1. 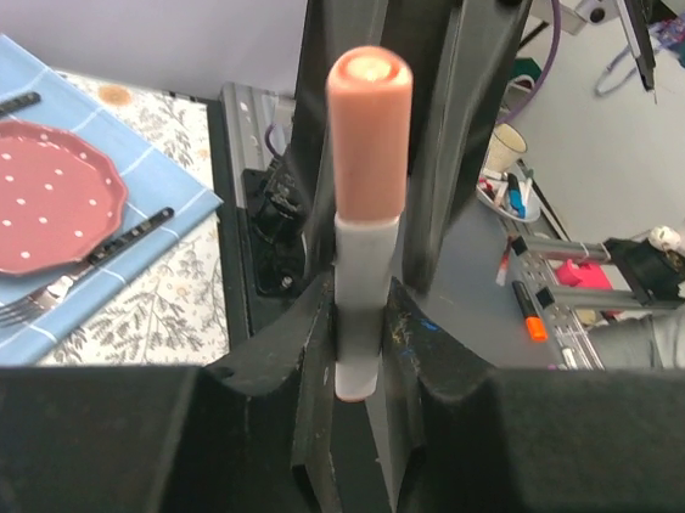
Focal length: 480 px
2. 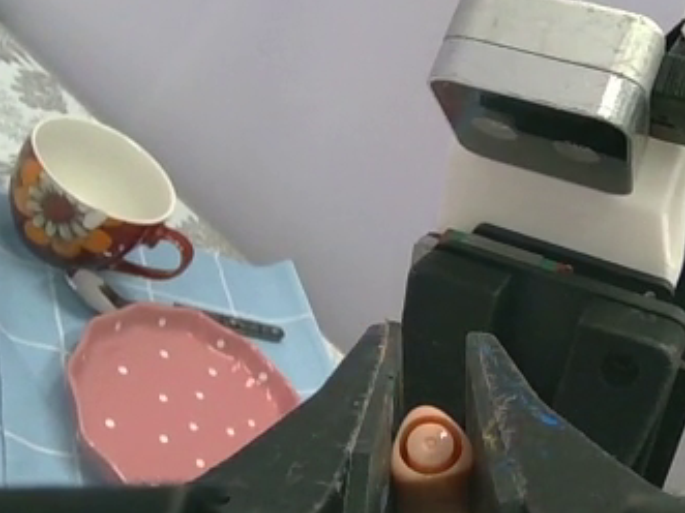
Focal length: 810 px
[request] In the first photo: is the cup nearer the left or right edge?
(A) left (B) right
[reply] B
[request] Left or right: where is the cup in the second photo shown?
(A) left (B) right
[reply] A
